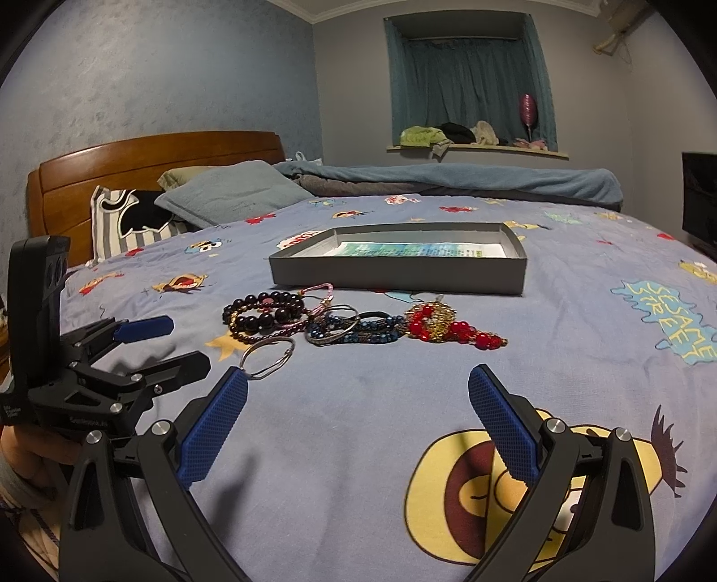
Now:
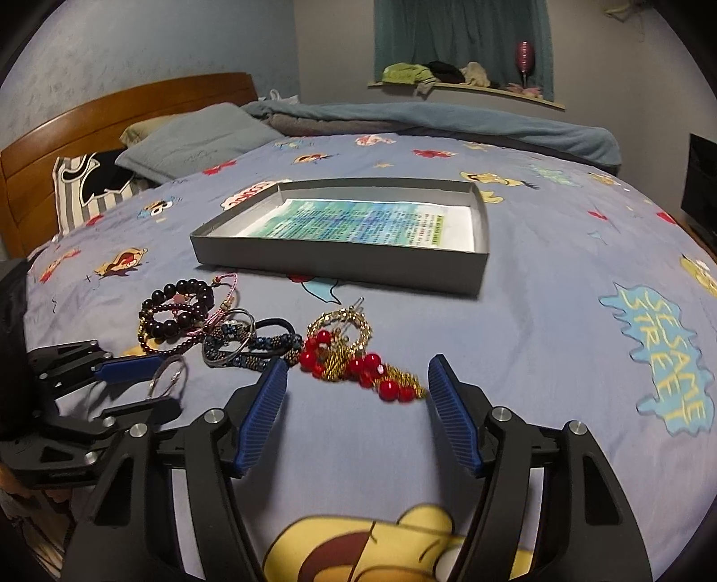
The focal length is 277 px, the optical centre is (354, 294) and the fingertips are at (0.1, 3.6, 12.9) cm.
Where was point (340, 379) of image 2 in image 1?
[442, 340]
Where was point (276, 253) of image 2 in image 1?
[361, 268]
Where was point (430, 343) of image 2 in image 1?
[497, 318]
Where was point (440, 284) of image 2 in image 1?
[494, 288]
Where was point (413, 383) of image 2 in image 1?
[497, 336]
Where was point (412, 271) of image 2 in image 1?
[473, 277]
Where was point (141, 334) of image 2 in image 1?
[234, 327]
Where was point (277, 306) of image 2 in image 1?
[369, 306]
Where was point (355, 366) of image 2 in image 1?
[454, 328]
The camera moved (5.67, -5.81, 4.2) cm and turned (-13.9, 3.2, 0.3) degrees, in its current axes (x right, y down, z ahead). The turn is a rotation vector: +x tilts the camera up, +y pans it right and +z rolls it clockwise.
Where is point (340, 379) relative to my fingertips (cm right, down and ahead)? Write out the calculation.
Match in image 1: (442, 340)
Lens distortion: small
Corrected for the turn = (442, 340) rotated by (13.9, -3.2, -0.3) degrees = (424, 272)
Parallax in y = 272 - 379 = -107 px
Pixels from centre = 272 - 294 = -22 px
Depth = (focal length * move down - pixels from centre * move ahead) / parallax = (277 * (-5.81) - (-22) * 4.2) / (-107) = (-1609.37 - (-92.4)) / (-107) = -1516.97 / (-107) = 14.2 cm
Right of the camera: about -0.8 cm
Down from the camera: about 4.6 cm
From the fingertips = (right, down, depth) - fingertips = (-0.8, 4.6, 14.2) - (0.1, 3.6, 12.9) = (-0.9, 1.0, 1.3) cm
Is that point where the fingertips would close? maybe
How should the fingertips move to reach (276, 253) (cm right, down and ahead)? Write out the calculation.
Match in image 1: (361, 268)
Lens distortion: small
Corrected for the turn = (361, 268) rotated by (13.9, -3.2, -0.3) degrees = (345, 197)
Parallax in x = 345 - 276 = 69 px
Pixels from centre = 345 - 354 = -9 px
Depth = (focal length * move right - pixels from centre * move ahead) / parallax = (277 * 5.67 - (-9) * 4.2) / 69 = (1570.59 - (-37.8)) / 69 = 1608.39 / 69 = 23.3 cm
Right of the camera: about -6.8 cm
Down from the camera: about -3.6 cm
From the fingertips = (right, down, depth) - fingertips = (-6.8, -3.6, 23.3) - (0.1, 3.6, 12.9) = (-6.9, -7.2, 10.4) cm
Is that point where the fingertips would close? no
